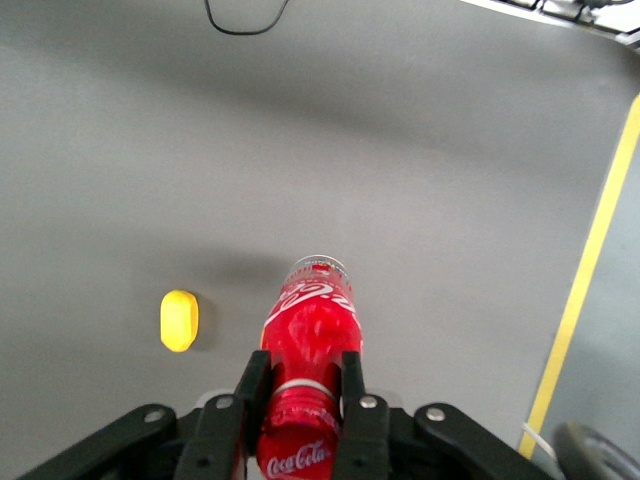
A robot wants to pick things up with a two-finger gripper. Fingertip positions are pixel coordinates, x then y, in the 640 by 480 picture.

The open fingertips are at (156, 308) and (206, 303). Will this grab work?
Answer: Yes

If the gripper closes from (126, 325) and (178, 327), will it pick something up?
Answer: No

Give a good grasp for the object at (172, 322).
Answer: [[159, 321], [206, 316]]

